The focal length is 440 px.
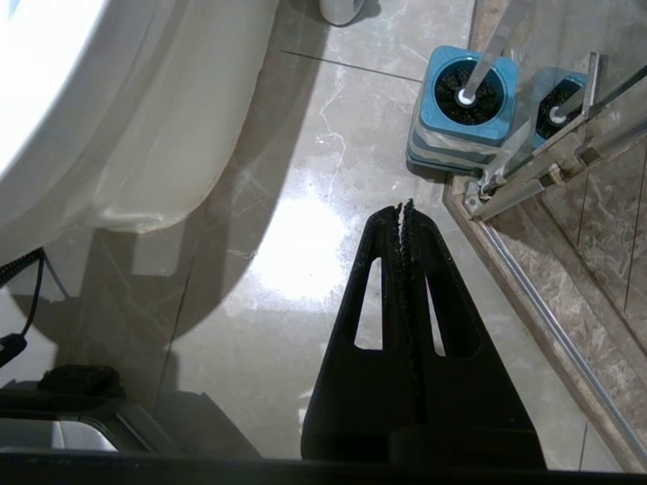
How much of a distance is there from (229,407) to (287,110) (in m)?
0.39

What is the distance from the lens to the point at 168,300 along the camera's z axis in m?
0.58

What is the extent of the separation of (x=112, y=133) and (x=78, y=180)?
0.04 m

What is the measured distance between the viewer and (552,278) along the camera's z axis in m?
0.53

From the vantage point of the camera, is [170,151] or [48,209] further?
[170,151]

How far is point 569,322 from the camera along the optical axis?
1.693 feet

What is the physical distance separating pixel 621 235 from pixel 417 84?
0.34 m

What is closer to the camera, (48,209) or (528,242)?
(48,209)

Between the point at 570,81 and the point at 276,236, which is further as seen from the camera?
the point at 276,236

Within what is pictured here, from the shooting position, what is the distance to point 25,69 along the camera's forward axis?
0.23 m

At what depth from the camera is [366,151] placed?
58.8 cm

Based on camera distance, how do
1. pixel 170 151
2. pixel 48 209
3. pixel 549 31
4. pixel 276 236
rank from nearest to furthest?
pixel 48 209 → pixel 549 31 → pixel 170 151 → pixel 276 236

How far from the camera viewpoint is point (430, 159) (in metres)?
0.54

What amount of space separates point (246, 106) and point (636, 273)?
0.56 meters

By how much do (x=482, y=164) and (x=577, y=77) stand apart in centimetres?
19.4

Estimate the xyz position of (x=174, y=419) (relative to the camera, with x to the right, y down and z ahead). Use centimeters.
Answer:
(-18.9, 22.3, 55.8)

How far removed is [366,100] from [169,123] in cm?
28.5

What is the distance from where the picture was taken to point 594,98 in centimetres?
29.2

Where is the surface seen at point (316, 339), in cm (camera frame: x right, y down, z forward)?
(-1.1, 12.5, 56.5)

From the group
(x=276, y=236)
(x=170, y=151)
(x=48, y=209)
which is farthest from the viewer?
(x=276, y=236)

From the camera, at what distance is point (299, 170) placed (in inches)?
23.00

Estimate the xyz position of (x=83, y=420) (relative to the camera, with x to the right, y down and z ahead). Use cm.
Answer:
(-18.7, 13.9, 34.9)

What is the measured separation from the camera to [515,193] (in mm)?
431
